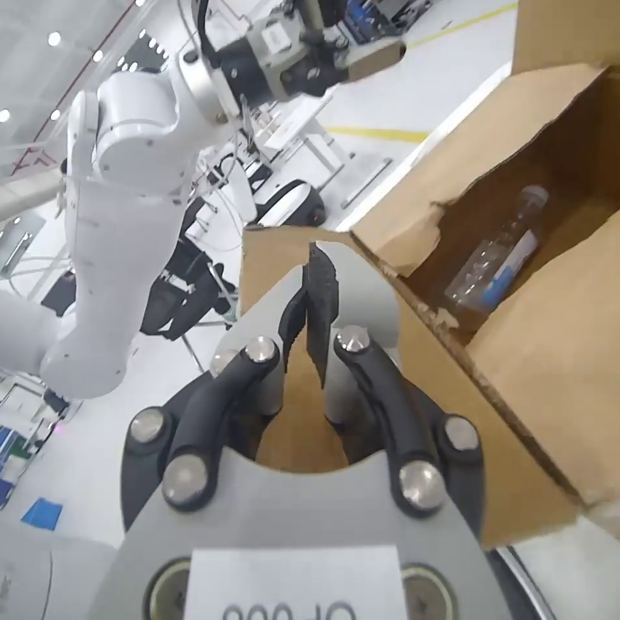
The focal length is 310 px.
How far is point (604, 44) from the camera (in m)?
0.205
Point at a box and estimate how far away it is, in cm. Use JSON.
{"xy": [611, 350], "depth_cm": 11.7}
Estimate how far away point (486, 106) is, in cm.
29.0
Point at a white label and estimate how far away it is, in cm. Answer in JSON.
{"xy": [347, 584], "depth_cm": 4.5}
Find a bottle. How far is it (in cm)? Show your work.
Position in the image: (483, 280)
Endpoints: (460, 312), (548, 194)
Apparent size = √((548 − 460)² + (312 − 194)²) = 147 px
Real size ≈ 15.3 cm
Distance = focal length × real size ÷ apparent size = 310 × 15.3 ÷ 147 = 32.3 cm
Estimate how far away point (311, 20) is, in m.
0.293
